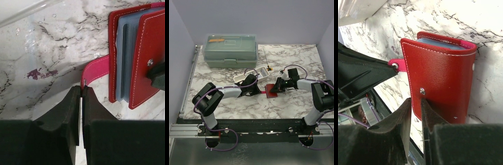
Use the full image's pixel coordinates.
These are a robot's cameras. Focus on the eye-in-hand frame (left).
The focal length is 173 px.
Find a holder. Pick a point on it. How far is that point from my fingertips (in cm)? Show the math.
Where the fingertips would meet: pixel (82, 90), depth ≈ 14.9 cm
Holder: pixel (154, 49), depth ≈ 17.0 cm
Forward = object depth - fingertip depth = 17.0 - 14.9 = 2.1 cm
Right of the fingertips ≈ 7.1 cm
Down from the fingertips ≈ -3.8 cm
Total distance = sqrt(forward^2 + right^2 + down^2) = sqrt(2.1^2 + 7.1^2 + (-3.8)^2) = 8.3 cm
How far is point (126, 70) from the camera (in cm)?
17.7
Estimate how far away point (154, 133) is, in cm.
3.2
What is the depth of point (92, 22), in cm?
14.8
